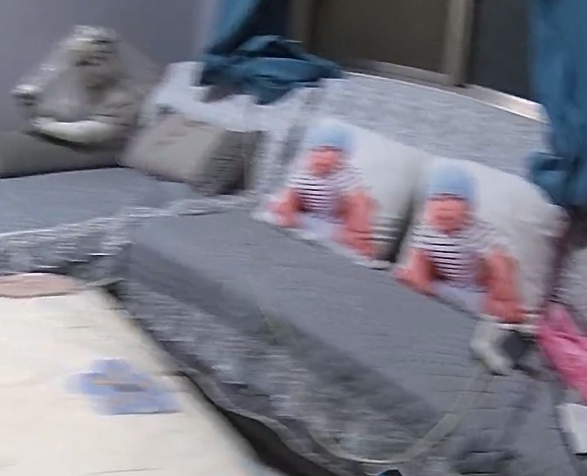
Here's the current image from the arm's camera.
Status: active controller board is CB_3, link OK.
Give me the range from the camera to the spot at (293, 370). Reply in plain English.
Approximately 87 centimetres.

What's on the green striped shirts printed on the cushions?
The shirts aren't green; their stripes are dark and white.

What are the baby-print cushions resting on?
A grey sofa

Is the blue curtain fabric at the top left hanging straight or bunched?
It is bunched up over the back of the sofa.

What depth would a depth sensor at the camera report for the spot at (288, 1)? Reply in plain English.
It's roughly 195 centimetres from the lens.

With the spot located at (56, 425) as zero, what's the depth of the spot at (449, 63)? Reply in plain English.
Something like 150 centimetres.

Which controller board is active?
The active controller board is CB_3.

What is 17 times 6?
17 times 6 is 102.

